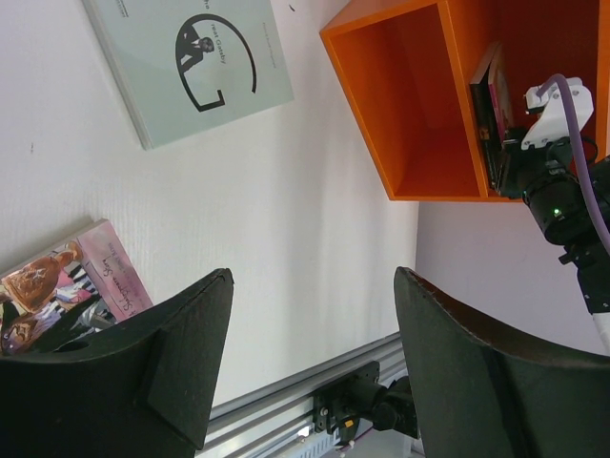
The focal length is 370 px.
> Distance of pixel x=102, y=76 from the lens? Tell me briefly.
About 32.6 cm.
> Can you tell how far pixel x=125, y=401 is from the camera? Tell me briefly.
Depth: 6.7 cm.
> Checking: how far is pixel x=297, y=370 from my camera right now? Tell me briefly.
56.4 cm, roughly.
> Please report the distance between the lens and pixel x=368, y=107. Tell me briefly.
Around 64.9 cm.
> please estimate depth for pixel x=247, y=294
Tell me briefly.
Maybe 47.6 cm.
